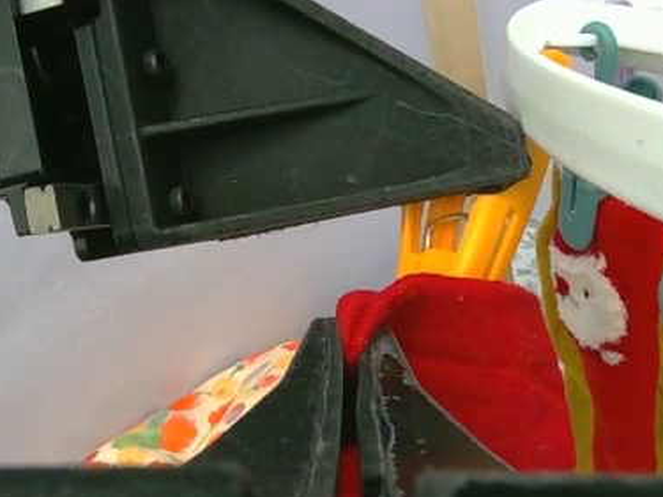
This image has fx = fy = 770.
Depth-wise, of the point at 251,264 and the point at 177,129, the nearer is the point at 177,129.
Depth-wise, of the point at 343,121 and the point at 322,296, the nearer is the point at 343,121.
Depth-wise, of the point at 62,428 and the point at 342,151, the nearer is the point at 342,151.
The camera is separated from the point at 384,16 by 30.2in.
